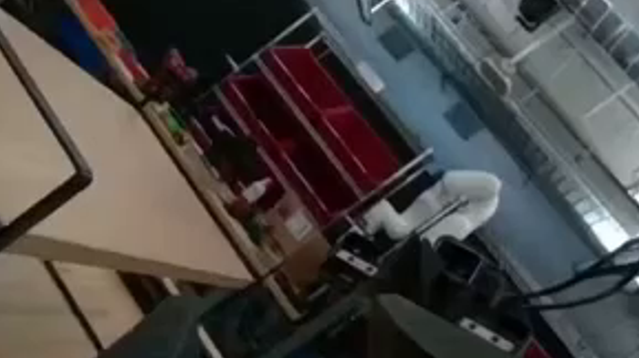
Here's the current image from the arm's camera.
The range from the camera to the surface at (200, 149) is 11.0 feet.
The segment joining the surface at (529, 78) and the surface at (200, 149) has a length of 6.6 feet.
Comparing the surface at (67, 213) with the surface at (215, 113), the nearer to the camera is the surface at (67, 213).
